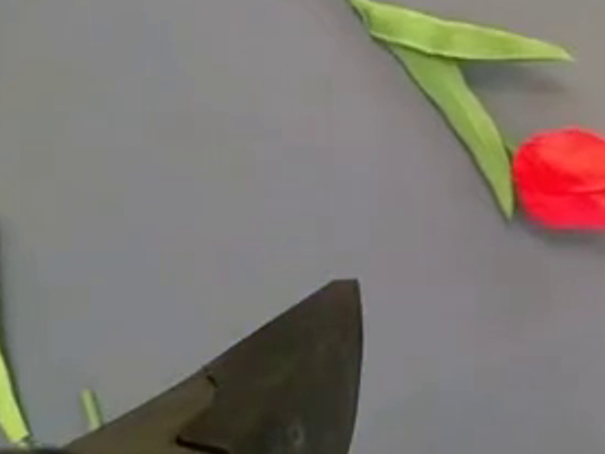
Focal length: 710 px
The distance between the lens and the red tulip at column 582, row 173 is 22.7 cm.
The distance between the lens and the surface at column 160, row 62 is 33.4 cm.
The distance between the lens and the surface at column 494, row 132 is 26.0 cm.
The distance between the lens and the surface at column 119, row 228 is 33.2 cm.
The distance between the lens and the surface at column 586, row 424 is 24.5 cm.
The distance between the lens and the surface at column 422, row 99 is 28.4 cm.
